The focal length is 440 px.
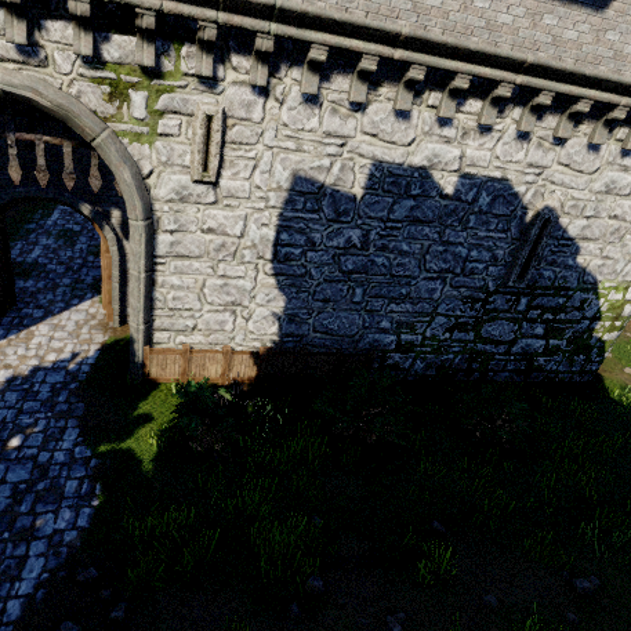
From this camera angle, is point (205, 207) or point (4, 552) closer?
point (4, 552)

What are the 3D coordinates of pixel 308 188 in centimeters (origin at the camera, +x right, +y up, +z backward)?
(-17, 278, -946)

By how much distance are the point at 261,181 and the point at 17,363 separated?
7.55 m

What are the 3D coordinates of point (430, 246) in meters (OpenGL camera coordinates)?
(2.79, 1.75, -11.09)

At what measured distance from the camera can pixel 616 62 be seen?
9.21 meters

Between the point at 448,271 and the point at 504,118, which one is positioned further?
the point at 448,271

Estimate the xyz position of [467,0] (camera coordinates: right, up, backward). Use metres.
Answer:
(2.69, 5.65, -7.83)

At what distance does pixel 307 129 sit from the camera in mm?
8777

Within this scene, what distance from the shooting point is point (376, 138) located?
365 inches

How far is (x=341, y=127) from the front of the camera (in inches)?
352

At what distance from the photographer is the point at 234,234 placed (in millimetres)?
9546

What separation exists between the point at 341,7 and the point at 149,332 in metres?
7.72

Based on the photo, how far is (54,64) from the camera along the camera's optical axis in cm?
705

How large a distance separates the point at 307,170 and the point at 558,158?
6.07m

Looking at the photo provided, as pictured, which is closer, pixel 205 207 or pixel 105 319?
pixel 205 207

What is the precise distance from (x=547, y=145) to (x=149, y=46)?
347 inches

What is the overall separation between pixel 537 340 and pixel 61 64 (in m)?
13.9

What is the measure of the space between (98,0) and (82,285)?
9.54 metres

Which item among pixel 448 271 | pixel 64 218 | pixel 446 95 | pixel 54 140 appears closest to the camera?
pixel 54 140

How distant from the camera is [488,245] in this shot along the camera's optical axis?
453 inches

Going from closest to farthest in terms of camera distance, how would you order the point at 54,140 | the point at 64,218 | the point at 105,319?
the point at 54,140 → the point at 105,319 → the point at 64,218

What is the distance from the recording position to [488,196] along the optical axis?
10.7 metres

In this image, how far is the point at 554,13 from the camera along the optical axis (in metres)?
8.35
